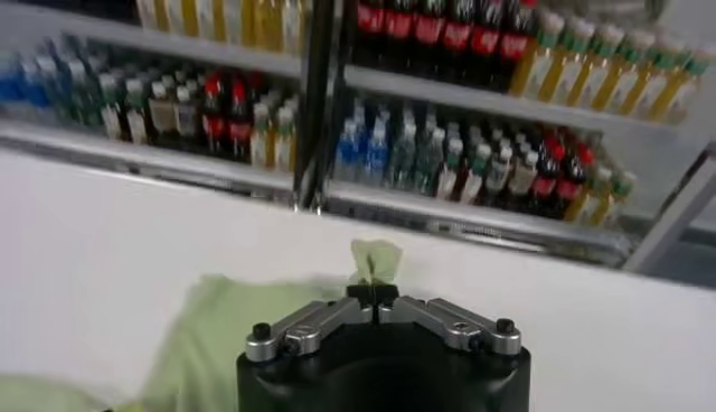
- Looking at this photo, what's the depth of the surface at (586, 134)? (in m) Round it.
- roughly 1.19 m
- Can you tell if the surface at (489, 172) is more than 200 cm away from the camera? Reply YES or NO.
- NO
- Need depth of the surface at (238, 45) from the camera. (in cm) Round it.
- roughly 94 cm
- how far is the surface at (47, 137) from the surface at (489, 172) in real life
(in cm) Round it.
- roughly 126 cm
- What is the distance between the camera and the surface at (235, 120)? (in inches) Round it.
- roughly 41 in
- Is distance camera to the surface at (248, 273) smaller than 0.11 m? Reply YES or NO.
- NO
